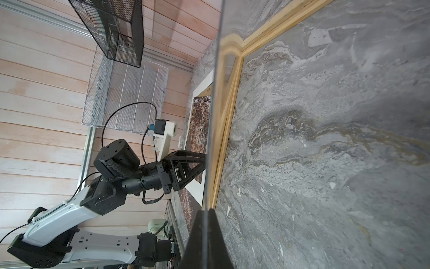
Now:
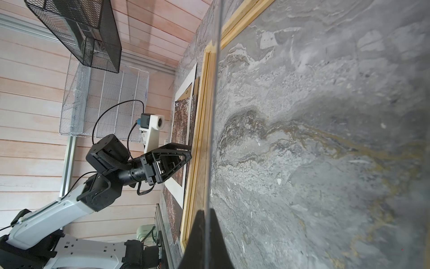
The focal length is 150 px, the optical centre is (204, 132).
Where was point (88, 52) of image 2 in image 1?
[112, 46]
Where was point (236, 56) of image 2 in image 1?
[275, 54]
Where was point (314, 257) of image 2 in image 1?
[381, 268]
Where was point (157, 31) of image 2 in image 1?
[181, 28]
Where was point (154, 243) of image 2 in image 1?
[166, 238]
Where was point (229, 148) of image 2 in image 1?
[264, 148]
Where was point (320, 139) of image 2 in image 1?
[393, 144]
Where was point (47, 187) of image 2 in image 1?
[66, 174]
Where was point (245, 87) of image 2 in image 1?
[286, 86]
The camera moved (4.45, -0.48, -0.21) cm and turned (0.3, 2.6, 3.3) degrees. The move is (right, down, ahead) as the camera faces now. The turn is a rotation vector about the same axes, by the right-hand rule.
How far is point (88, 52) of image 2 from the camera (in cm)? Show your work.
In image 1: (112, 46)
Lens distortion: small, but non-square pixels can throw off triangulation
Estimated depth: about 58.7 cm
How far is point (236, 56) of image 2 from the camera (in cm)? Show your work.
In image 1: (275, 54)
Lens distortion: small, but non-square pixels can throw off triangulation
Estimated depth: about 25.7 cm
